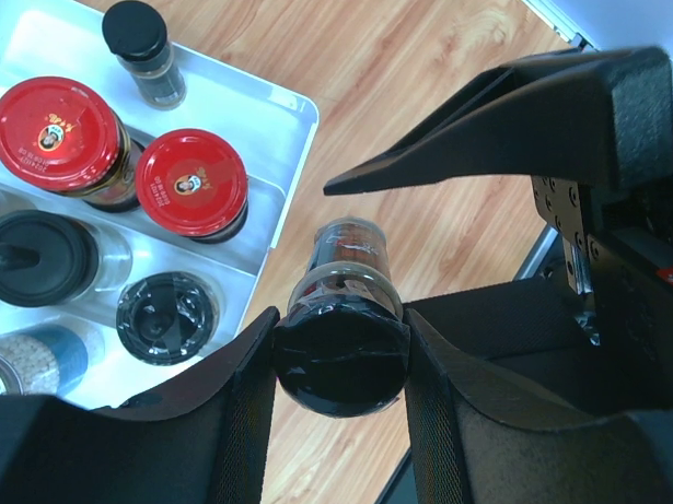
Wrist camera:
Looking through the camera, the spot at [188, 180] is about 26.2 centimeters away.
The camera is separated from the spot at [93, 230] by 31.0 centimeters.
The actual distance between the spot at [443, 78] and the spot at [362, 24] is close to 10.0 centimeters.
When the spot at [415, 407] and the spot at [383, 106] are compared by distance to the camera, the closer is the spot at [415, 407].
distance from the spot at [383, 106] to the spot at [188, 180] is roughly 24.5 centimeters
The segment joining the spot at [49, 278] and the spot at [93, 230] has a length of 5.4 centimeters.
